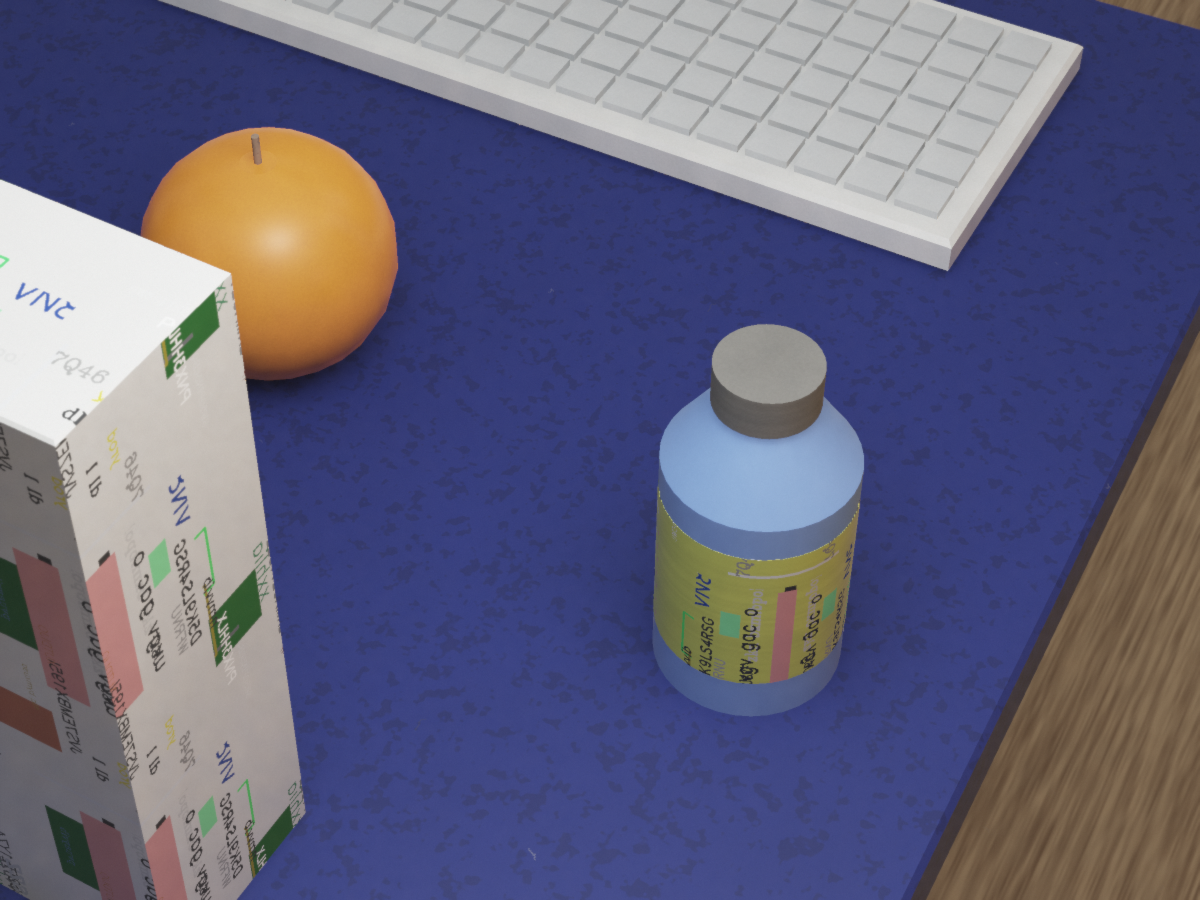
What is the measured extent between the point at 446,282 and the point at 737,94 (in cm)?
13.3

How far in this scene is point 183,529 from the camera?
1.760 ft

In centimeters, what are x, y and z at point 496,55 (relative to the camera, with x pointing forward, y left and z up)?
(87.2, 3.8, 14.5)

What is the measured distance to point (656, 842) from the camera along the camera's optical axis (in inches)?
25.66

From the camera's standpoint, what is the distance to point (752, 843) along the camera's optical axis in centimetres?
65.2

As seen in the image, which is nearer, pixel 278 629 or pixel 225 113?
pixel 278 629

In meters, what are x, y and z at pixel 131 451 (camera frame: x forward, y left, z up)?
(0.504, 0.099, 0.000)

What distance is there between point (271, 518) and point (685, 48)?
0.258 metres

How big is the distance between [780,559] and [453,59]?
31.4 cm

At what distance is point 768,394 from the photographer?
0.612 m

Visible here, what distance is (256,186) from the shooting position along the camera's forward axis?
729mm

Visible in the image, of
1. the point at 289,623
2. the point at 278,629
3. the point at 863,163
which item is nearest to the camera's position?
the point at 278,629

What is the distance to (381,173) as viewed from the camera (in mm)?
851

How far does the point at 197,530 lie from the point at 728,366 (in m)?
0.152

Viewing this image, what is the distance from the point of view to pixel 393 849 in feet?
2.131

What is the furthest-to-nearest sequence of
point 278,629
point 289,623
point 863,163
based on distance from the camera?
point 863,163, point 289,623, point 278,629

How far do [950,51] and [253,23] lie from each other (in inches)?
10.35

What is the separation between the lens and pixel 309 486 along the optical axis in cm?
74.4

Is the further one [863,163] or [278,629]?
[863,163]

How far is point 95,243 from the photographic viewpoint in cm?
51.9

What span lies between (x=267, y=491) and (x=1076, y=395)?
0.864 ft

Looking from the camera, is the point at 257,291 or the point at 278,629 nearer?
the point at 278,629

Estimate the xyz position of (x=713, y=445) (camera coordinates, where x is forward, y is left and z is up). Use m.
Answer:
(0.626, -0.030, 0.001)
